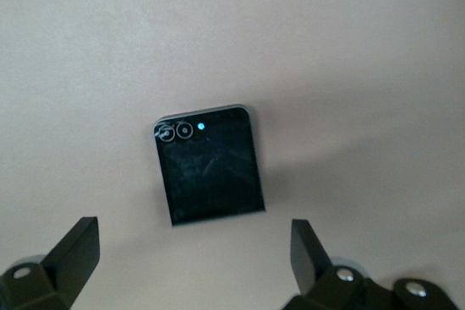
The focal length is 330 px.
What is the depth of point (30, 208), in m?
0.255
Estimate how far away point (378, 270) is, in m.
0.263
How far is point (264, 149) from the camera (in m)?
0.251
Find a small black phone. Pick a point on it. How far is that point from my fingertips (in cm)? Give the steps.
Where the fingertips would meet: at (197, 227), depth ≈ 16.4 cm
Small black phone: at (205, 145), depth ≈ 24.1 cm
Forward = object depth - fingertip depth = 24.1 - 16.4 = 7.7 cm
Right of the fingertips ≈ 0.0 cm
Down from the fingertips ≈ -3.2 cm
Straight-line distance = sqrt(forward^2 + right^2 + down^2) = sqrt(7.7^2 + 0.0^2 + (-3.2)^2) = 8.3 cm
